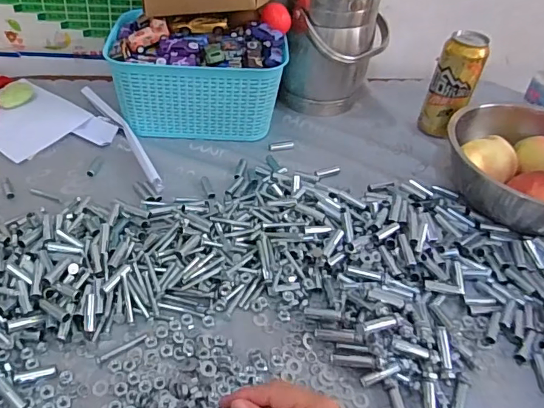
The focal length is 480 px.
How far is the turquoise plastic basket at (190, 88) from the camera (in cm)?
79.5
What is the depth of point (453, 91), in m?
0.748
